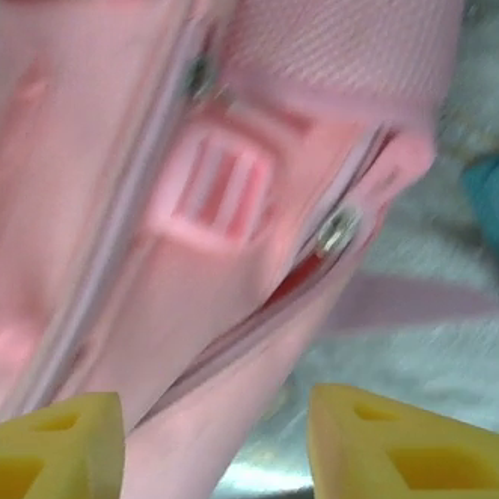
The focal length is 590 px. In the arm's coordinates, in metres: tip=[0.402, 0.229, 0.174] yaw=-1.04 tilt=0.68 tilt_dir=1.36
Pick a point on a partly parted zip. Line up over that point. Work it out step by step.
Partly parted zip: at (339, 229)
Where the gripper would land: (416, 282)
Gap right in the image ≈ -0.008 m
Gap up in the image ≈ 0.023 m
Image right, in the arm's axes = (cos(yaw), sin(yaw)) = (cos(-1.04), sin(-1.04)) = (0.506, -0.862)
Image up, in the arm's axes = (-sin(yaw), cos(yaw)) = (0.862, 0.506)
Move = gap right × image right + gap up × image up = -0.008 × (0.506, -0.862) + 0.023 × (0.862, 0.506) = (0.016, 0.019) m
New position = tip + move = (0.402, 0.229) + (0.016, 0.019) = (0.418, 0.248) m
Length of the move = √(0.016² + 0.019²) = 0.025 m
Lined up before moving (within 0.02 m)? 0.025 ≥ 0.02, so no
